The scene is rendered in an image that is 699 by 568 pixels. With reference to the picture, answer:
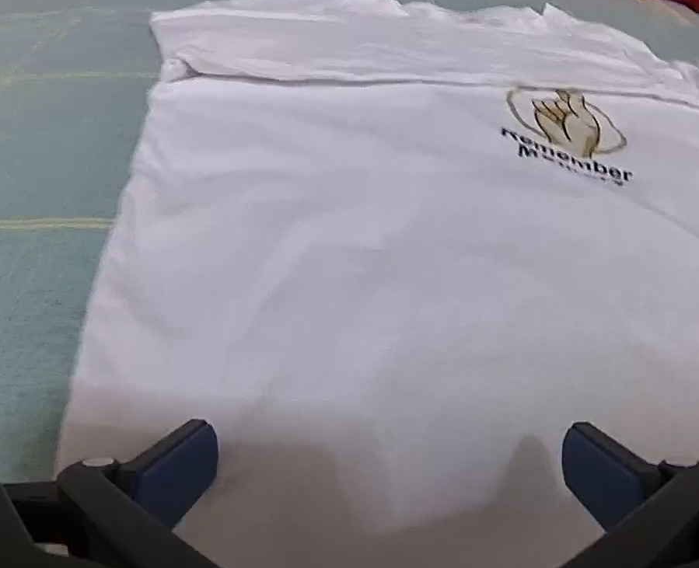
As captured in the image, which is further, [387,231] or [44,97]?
[44,97]

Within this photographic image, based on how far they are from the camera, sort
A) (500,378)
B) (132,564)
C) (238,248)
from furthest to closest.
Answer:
(238,248) → (500,378) → (132,564)

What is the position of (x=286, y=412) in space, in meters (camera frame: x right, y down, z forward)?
(-0.018, 0.037, 0.164)

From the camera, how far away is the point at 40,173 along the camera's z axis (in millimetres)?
237

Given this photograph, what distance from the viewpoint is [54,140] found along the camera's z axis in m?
0.26

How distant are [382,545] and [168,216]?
145 mm

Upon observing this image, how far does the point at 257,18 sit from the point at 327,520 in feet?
1.17

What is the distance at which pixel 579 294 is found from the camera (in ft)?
0.70

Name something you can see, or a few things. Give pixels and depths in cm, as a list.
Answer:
- white t-shirt (398, 266): 21.3 cm

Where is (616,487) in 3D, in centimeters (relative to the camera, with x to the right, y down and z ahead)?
(5.4, 4.2, 10.5)

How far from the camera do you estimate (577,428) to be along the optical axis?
0.13 metres

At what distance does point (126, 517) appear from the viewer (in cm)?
7.4

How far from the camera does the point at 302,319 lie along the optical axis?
0.19m

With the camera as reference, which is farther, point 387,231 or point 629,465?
point 387,231

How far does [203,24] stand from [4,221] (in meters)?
0.23

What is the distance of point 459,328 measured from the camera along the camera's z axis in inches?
7.66

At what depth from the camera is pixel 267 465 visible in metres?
0.15

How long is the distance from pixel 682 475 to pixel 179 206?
0.648ft
